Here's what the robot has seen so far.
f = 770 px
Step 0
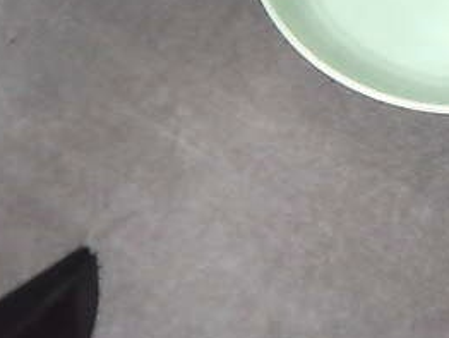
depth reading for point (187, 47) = 361mm
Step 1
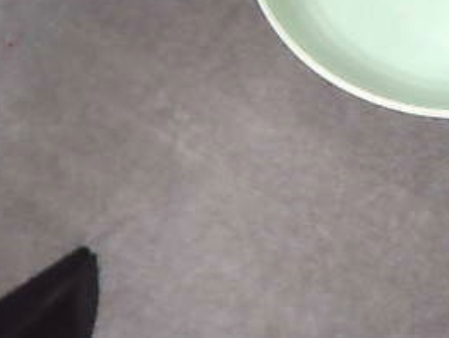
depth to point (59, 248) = 362mm
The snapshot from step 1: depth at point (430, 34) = 319mm
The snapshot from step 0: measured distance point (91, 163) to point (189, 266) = 69mm
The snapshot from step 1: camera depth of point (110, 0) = 382mm
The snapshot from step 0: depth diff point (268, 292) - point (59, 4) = -69mm
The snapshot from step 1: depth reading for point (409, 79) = 314mm
